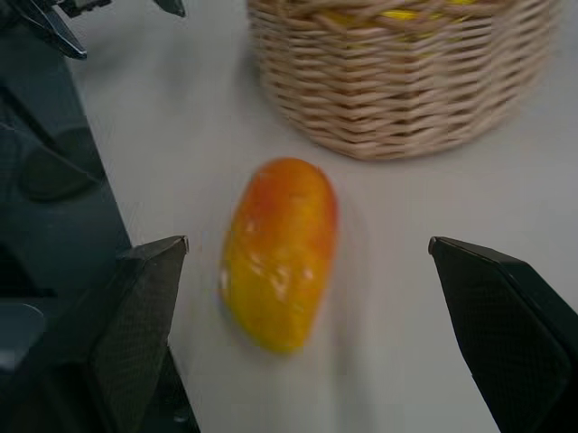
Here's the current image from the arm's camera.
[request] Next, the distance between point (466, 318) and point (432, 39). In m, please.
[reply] 0.140 meters
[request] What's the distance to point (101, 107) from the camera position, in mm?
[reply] 348 millimeters
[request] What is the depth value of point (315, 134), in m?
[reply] 0.245 meters
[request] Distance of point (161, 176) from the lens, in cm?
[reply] 28.1 centimeters
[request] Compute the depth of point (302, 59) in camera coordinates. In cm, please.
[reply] 20.4 centimeters
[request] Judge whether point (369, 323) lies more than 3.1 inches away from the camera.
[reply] Yes
